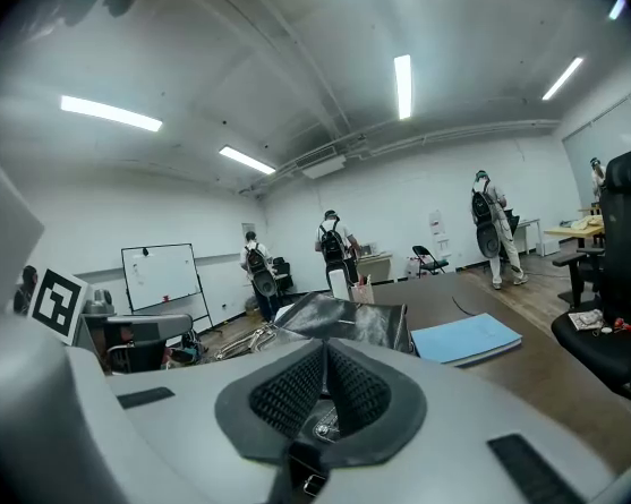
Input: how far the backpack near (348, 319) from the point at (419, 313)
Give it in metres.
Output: 0.37 m
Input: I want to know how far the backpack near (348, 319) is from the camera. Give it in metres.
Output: 0.31 m
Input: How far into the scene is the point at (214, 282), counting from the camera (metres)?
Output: 3.32 m
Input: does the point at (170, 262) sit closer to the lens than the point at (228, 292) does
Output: yes
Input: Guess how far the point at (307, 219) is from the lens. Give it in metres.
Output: 4.43 m
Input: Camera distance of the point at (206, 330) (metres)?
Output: 2.80 m
